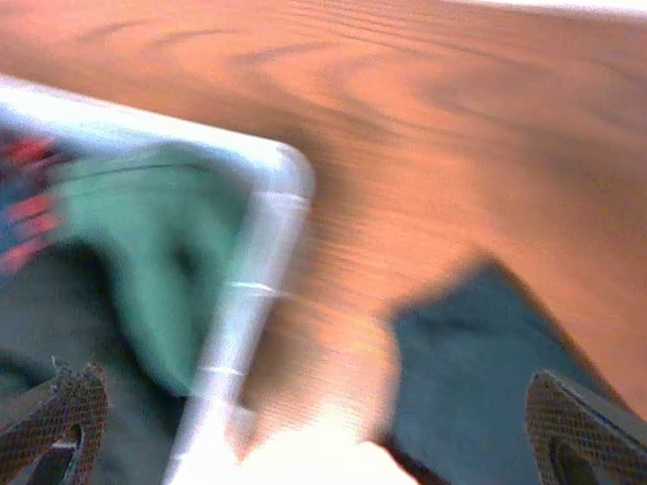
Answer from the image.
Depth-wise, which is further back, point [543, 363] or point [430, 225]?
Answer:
point [430, 225]
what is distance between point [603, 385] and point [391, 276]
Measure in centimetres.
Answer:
17.7 centimeters
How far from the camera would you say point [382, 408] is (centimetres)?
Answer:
35.4 centimeters
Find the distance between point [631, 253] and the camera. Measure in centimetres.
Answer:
34.4 centimeters
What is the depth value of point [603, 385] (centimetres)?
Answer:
32.9 centimeters
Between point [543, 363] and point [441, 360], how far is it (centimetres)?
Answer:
7.3 centimeters
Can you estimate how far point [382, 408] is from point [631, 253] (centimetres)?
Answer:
23.1 centimeters
